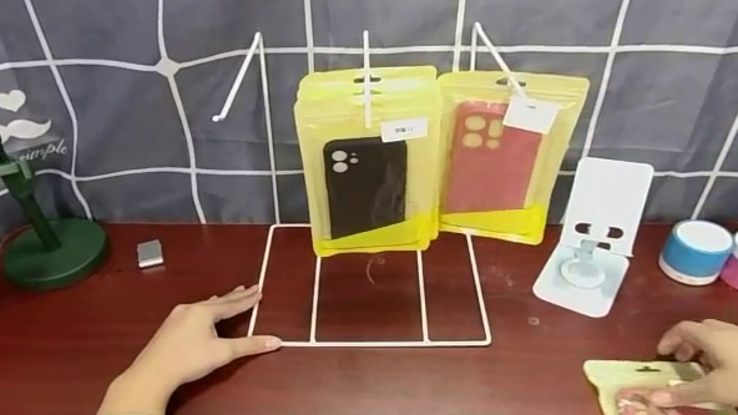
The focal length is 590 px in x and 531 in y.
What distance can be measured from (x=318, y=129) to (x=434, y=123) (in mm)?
99

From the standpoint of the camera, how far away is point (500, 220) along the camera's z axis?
2.004ft

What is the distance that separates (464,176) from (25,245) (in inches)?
21.81

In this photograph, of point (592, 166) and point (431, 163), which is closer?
point (431, 163)

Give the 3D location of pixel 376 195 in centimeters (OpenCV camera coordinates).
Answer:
(0.7, -1.2, 56.0)

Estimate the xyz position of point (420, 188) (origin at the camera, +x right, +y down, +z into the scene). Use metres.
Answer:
(0.049, -0.020, 0.564)

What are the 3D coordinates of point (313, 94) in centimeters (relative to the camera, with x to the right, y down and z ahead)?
(-4.7, -10.5, 50.0)

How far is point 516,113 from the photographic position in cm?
51.5

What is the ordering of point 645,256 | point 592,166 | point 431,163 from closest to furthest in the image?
point 431,163, point 592,166, point 645,256

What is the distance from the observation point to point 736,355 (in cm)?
49.3

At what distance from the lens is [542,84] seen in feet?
1.63

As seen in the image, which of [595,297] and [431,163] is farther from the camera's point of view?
[595,297]

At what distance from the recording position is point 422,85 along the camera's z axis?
1.638 ft

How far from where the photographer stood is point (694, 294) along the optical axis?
2.220ft

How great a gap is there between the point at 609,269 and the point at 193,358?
47.6 centimetres

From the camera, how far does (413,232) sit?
1.988ft

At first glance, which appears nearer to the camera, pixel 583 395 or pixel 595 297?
pixel 583 395

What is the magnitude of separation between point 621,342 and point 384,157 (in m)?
0.33

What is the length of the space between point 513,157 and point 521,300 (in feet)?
0.70

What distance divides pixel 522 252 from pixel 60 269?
56.6 cm

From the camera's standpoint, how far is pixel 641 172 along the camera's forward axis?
61.6 centimetres

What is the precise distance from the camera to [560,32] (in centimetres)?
61.8

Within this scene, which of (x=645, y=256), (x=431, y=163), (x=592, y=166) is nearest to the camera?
(x=431, y=163)
